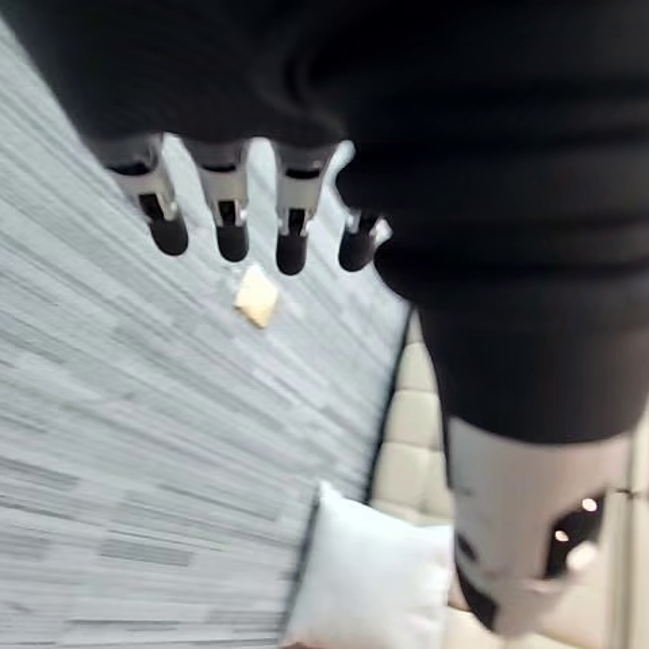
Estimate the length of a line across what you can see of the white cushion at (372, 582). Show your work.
Physical size ≈ 33.5 cm
Opposite edges: (306, 566), (444, 601)
Size in the image = √((444 - 306)² + (601 - 566)²) = 142 px
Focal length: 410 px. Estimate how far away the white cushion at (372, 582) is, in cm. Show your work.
Distance = focal length · physical size / size in the image = 410 · 33.5 / 142 = 96.7 cm
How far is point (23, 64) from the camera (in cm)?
55.2
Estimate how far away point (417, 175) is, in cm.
9.3
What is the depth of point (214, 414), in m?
0.805
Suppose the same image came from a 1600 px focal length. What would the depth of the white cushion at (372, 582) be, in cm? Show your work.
Distance = focal length · physical size / size in the image = 1600 · 33.5 / 142 = 377.5 cm
